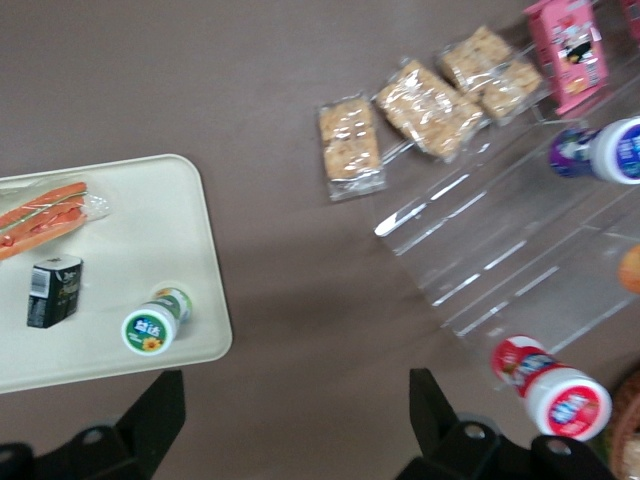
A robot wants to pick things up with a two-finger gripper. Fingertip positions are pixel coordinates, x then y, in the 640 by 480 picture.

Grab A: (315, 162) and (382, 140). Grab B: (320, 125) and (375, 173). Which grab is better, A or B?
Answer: A

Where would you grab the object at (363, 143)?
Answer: [[314, 152], [382, 142]]

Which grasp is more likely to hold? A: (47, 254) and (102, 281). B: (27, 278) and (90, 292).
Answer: B

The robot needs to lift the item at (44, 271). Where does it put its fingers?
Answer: [[29, 272], [89, 301]]

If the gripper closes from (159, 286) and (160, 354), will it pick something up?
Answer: Yes

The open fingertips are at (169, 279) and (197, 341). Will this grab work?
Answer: No

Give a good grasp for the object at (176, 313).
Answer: [[131, 299], [183, 342]]

